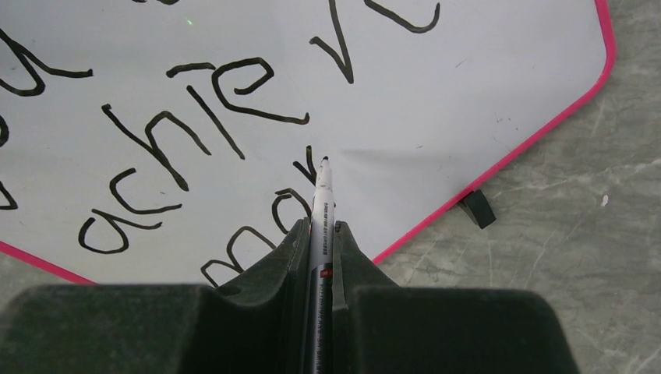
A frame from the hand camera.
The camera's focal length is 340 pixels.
### Range to the surface at [308, 268] in inches? Roughly is fine.
Approximately 5 inches.

### If I'm looking through this camera, how far away is the surface at [86, 281] in inches? Roughly is fine.
Its depth is about 8 inches.

### How far back from the lens is the surface at [560, 168] in inches? Roughly is fine.
10 inches.

### What's the 3D distance the surface at [477, 19] to the surface at [560, 168] in inches? Roughly is fine.
They're about 5 inches apart.

### Work out how far the surface at [558, 248] is from the surface at [190, 102]. Answer in inches. Roughly is fine.
Close to 10 inches.

### Which is closest to the camera between the surface at [477, 19] and the surface at [558, 248]?
The nearer one is the surface at [477, 19].

### what depth is the surface at [190, 102] at
Answer in inches. Roughly is fine.
It's about 7 inches away.

